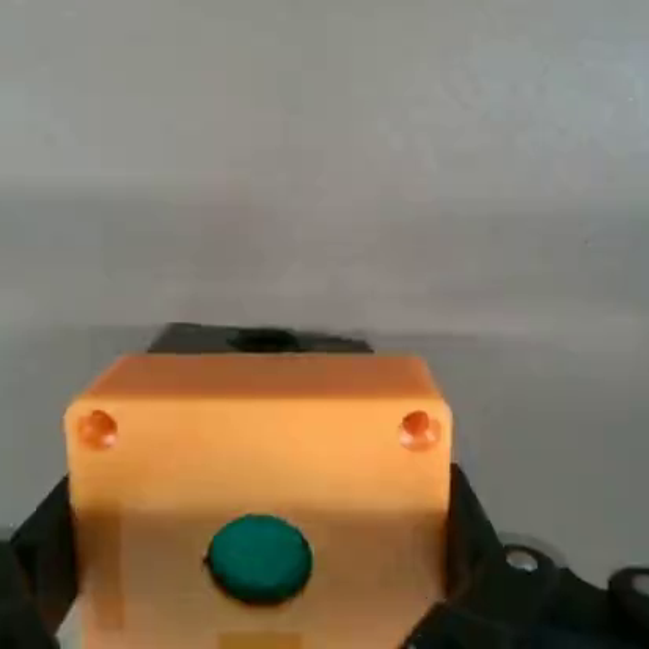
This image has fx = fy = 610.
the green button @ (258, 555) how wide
0.8 in
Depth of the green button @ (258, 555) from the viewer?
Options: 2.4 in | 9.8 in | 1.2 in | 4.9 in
4.9 in
